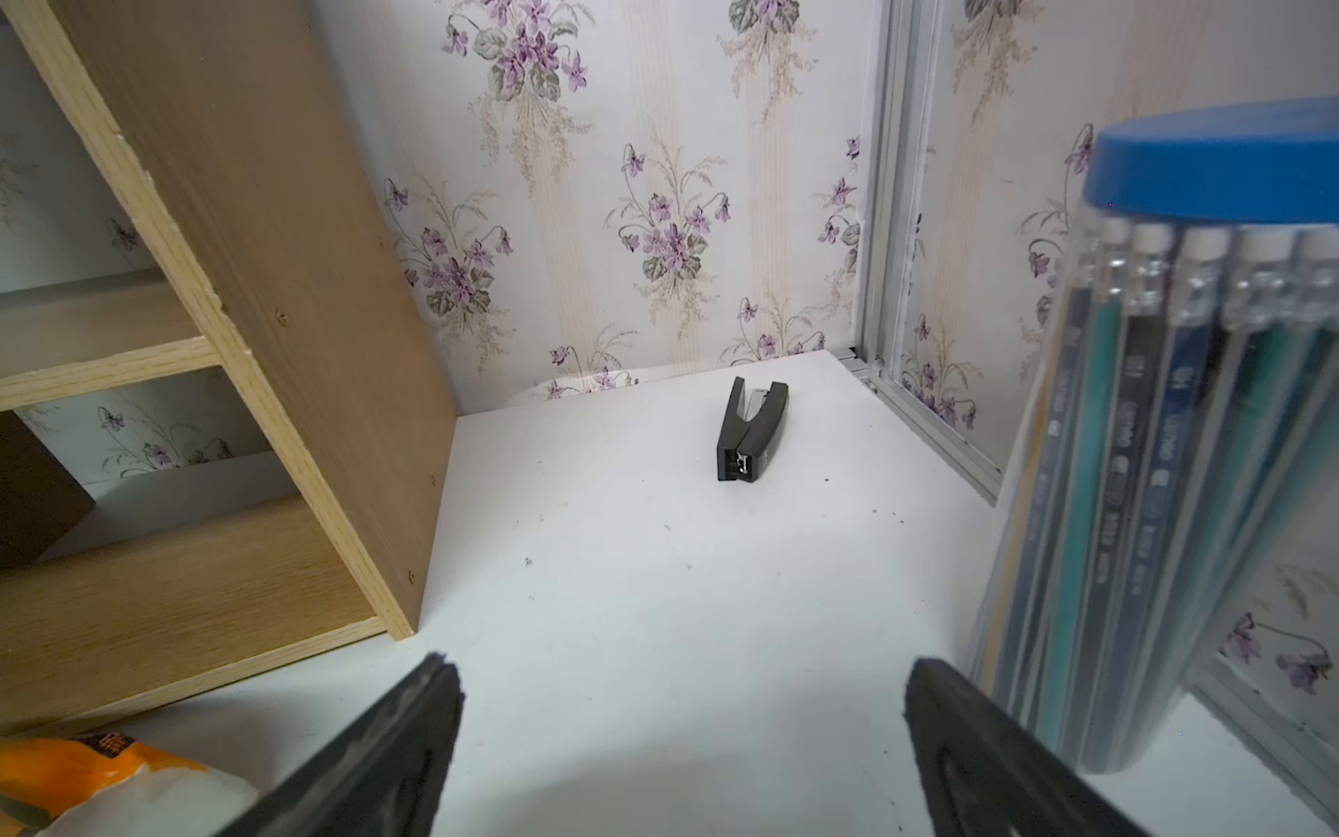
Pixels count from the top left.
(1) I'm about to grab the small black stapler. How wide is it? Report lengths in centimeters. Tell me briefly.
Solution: The small black stapler is roughly 4.2 centimetres across.
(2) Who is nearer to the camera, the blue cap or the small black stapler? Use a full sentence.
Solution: Between the blue cap and the small black stapler, the one that comes first in depth is the blue cap.
